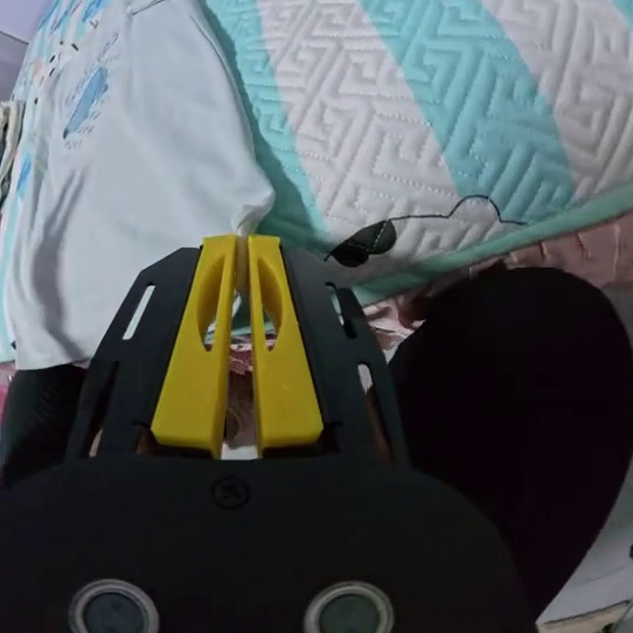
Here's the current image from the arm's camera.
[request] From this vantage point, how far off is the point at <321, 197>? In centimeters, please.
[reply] 18.2 cm.
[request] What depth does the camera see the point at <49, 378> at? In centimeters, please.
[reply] 43.1 cm.
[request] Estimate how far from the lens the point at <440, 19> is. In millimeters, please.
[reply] 132 mm.
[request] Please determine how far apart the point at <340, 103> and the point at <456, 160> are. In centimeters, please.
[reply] 7.5 cm.
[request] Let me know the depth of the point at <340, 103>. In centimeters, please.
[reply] 16.5 cm.
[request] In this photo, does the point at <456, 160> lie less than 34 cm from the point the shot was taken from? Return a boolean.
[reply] True
